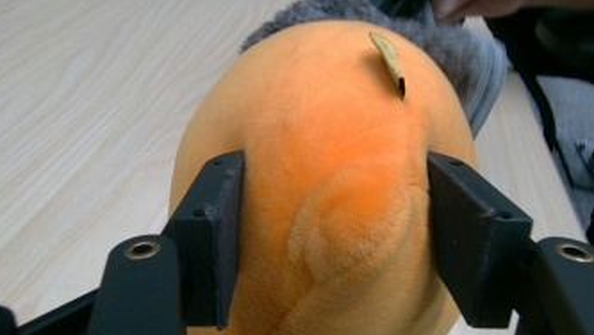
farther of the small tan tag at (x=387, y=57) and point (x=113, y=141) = Point (x=113, y=141).
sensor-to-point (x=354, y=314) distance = 8 cm.
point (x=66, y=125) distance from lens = 26 cm.
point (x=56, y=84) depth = 29 cm.
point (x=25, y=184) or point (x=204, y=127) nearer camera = Point (x=204, y=127).
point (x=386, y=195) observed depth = 8 cm.
